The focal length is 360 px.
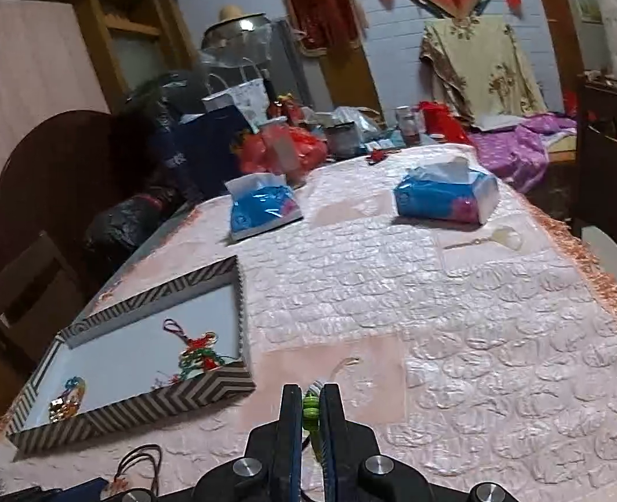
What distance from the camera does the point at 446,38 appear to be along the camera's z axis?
92.40 inches

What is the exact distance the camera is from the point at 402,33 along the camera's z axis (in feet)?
8.097

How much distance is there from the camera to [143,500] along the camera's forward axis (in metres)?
0.057

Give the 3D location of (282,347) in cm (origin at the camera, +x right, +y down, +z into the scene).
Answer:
(-2.5, 9.4, 33.9)

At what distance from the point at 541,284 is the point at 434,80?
2.809 metres

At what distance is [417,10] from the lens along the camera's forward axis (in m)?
2.383

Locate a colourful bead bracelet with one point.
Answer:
(311, 405)

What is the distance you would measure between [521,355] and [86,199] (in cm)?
154.4

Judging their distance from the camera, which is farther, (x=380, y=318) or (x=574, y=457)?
(x=380, y=318)

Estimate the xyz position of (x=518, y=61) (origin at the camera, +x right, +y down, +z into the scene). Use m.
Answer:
(1.731, -1.662, 2.329)

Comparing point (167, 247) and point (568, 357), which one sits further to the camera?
point (167, 247)

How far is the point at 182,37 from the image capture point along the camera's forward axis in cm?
236.9

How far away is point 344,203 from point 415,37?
260.5 cm

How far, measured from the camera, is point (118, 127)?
1481 mm

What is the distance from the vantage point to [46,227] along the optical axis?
105.9 cm

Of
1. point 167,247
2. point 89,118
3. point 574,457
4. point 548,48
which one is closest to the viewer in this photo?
point 574,457

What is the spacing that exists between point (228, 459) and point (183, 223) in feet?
2.468

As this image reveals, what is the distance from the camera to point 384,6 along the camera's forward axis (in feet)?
7.831
